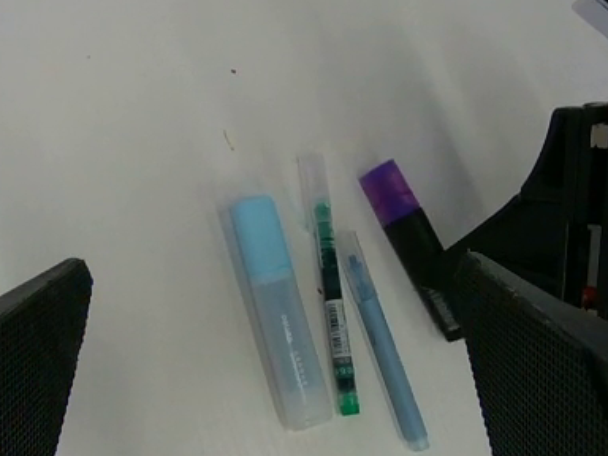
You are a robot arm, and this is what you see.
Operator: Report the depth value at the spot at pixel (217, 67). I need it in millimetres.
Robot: approx. 360 millimetres
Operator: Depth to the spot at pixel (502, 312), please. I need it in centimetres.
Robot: approx. 12.6 centimetres
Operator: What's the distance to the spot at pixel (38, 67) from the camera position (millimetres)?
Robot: approx. 321 millimetres
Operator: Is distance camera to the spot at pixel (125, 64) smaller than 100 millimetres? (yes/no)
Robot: no
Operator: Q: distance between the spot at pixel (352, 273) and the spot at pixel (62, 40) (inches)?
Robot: approx. 8.1 inches
